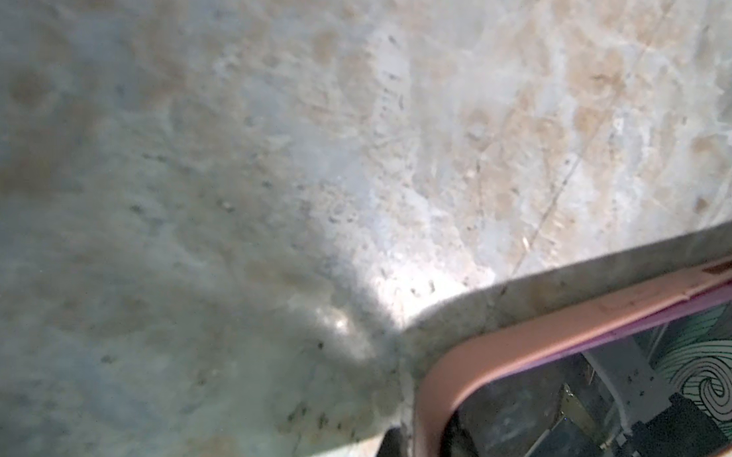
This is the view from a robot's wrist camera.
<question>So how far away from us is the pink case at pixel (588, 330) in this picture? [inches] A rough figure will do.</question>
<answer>4</answer>
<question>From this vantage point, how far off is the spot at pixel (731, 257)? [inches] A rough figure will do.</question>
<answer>5</answer>
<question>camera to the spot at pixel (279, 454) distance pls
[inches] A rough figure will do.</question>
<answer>4</answer>
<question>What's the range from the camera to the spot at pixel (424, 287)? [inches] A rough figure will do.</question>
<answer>4</answer>
